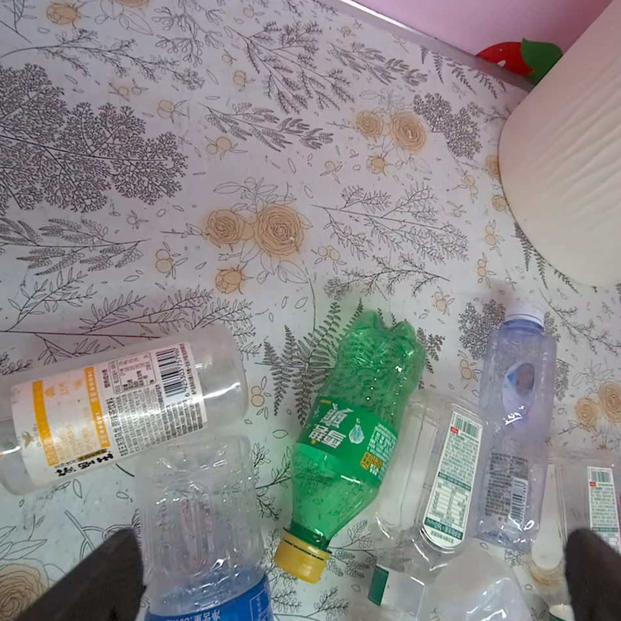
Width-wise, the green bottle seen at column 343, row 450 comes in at 5.6 centimeters.
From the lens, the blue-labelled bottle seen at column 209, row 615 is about 21.1 centimeters away.
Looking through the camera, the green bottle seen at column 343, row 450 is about 26.0 centimeters away.
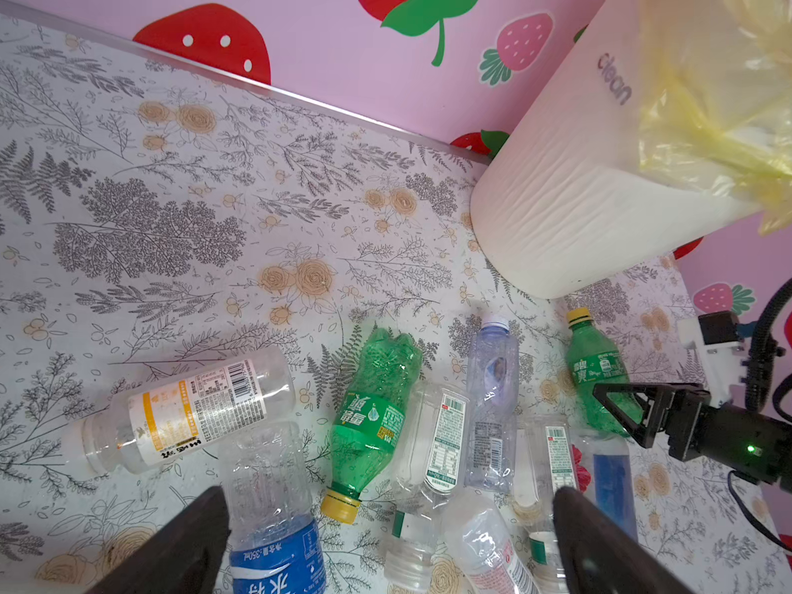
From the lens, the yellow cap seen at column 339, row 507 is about 27.1 centimeters away.
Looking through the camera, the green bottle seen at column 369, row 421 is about 28.5 centimeters away.
